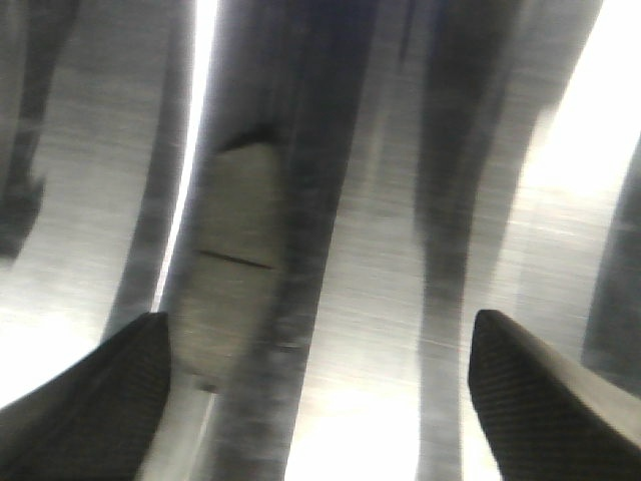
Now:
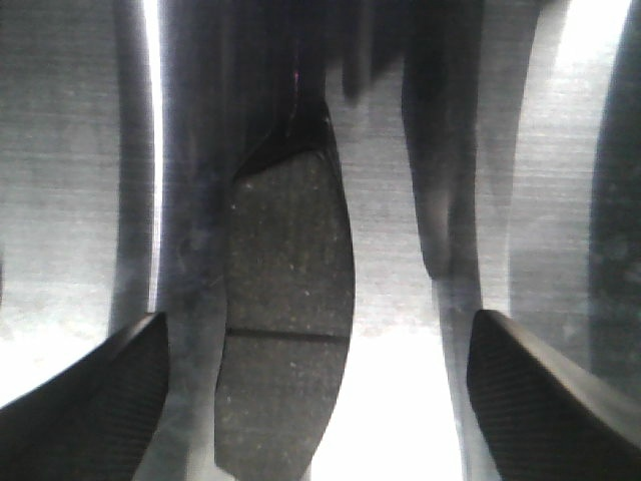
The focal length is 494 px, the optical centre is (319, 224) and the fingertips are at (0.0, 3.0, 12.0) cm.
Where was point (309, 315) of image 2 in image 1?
[254, 248]
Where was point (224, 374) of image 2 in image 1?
[189, 280]
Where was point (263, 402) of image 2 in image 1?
[215, 306]
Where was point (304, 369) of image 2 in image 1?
[245, 286]
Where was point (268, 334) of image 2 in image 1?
[225, 257]
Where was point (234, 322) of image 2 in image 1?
[203, 245]
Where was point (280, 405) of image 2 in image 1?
[227, 309]
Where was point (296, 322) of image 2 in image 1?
[245, 252]
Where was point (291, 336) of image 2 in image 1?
[240, 261]
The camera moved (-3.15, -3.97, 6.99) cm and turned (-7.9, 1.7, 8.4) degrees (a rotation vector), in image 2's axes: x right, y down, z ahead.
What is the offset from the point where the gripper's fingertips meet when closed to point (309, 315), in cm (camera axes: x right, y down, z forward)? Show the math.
Same point in image 1: (254, 248)
Lens distortion: small
With the camera's turn undone = (254, 248) rotated by (7.9, -1.7, -8.4) degrees = (238, 190)
Shift in y = 190 - 315 = -125 px
Pixels from centre = 190 - 224 = -34 px
Depth = (focal length · move down - pixels from centre · move ahead) / shift = (494 · (-3.97) - (-34) · 6.99) / (-125) = (-1961.18 - (-237.66)) / (-125) = -1723.52 / (-125) = 13.8 cm
Right of the camera = (x - centre x) · depth / focal length = (309 - 319) · 13.8 / 494 = -0.3 cm
Down from the camera = (y - centre y) · depth / focal length = (315 - 224) · 13.8 / 494 = 2.5 cm
Offset = (right, down, depth) - fingertips = (-0.3, 2.5, 13.8) - (0.0, 3.0, 12.0) = (-0.3, -0.5, 1.8) cm
If I closed now, would that point be between the fingertips? no
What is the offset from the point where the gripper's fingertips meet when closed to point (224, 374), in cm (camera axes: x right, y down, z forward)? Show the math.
Same point in image 1: (189, 280)
Lens distortion: small
With the camera's turn undone = (189, 280) rotated by (7.9, -1.7, -8.4) degrees = (179, 231)
Shift in y = 231 - 374 = -143 px
Pixels from centre = 231 - 224 = 7 px
Depth = (focal length · move down - pixels from centre · move ahead) / shift = (494 · (-3.97) - 7 · 6.99) / (-143) = (-1961.18 - 48.93) / (-143) = -2010.11 / (-143) = 14.1 cm
Right of the camera = (x - centre x) · depth / focal length = (224 - 319) · 14.1 / 494 = -2.7 cm
Down from the camera = (y - centre y) · depth / focal length = (374 - 224) · 14.1 / 494 = 4.3 cm
Offset = (right, down, depth) - fingertips = (-2.7, 4.3, 14.1) - (0.0, 3.0, 12.0) = (-2.7, 1.3, 2.1) cm
If I closed now, would that point be between the fingertips? no
